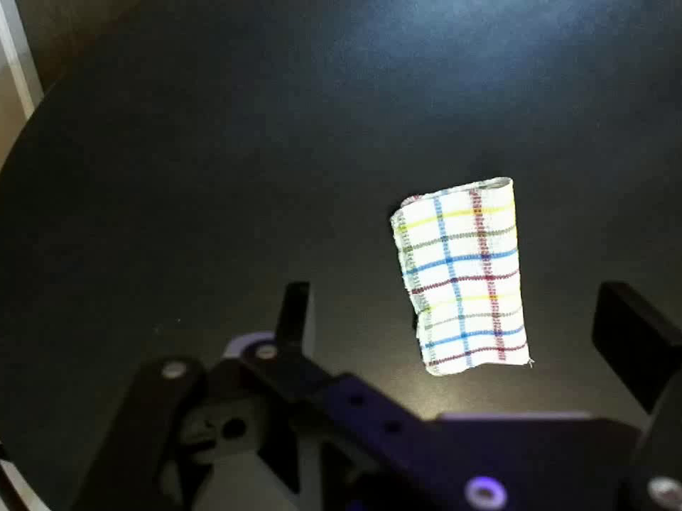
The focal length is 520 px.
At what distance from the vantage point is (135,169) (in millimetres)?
534

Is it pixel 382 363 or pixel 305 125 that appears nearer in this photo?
pixel 305 125

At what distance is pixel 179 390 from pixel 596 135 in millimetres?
586

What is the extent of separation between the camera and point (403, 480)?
0.240ft

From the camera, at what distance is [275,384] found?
0.11 m

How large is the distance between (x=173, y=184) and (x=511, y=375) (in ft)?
1.61

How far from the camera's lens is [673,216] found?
622 millimetres

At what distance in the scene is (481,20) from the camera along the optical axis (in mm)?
510

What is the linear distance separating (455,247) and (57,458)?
21.98 inches

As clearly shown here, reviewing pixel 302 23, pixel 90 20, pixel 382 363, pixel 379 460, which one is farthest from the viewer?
pixel 90 20

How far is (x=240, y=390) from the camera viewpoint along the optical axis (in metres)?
0.11

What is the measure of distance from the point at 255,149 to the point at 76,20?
0.98 meters

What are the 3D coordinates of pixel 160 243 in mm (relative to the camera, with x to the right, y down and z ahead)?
(-194, -13, 567)

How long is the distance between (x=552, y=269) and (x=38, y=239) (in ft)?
1.90

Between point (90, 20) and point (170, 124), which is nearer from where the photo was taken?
point (170, 124)

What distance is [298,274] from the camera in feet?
1.97

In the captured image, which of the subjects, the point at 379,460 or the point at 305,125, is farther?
the point at 305,125

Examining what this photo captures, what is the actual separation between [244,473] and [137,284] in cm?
30.5

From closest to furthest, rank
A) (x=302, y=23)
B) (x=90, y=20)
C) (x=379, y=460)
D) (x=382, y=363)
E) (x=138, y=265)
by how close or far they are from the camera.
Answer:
(x=379, y=460)
(x=302, y=23)
(x=138, y=265)
(x=382, y=363)
(x=90, y=20)

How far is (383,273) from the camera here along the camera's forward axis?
610mm

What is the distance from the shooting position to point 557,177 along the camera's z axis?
58.6 centimetres

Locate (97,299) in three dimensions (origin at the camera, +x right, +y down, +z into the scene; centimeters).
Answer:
(-26.8, 4.8, 58.5)

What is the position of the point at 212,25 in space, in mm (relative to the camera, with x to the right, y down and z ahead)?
(-119, -214, 489)
